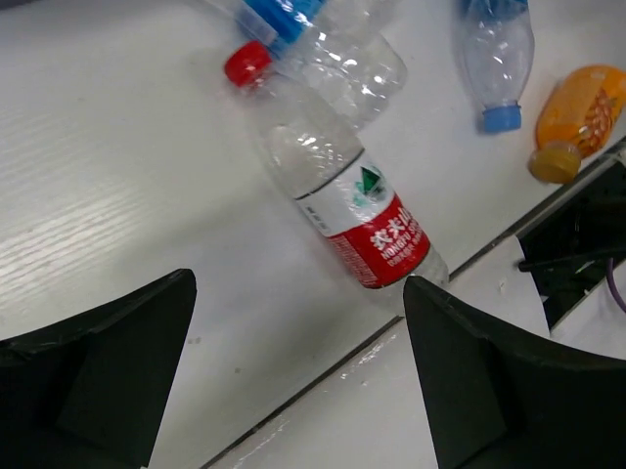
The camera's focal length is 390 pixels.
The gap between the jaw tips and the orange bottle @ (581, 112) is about 37.6 centimeters.
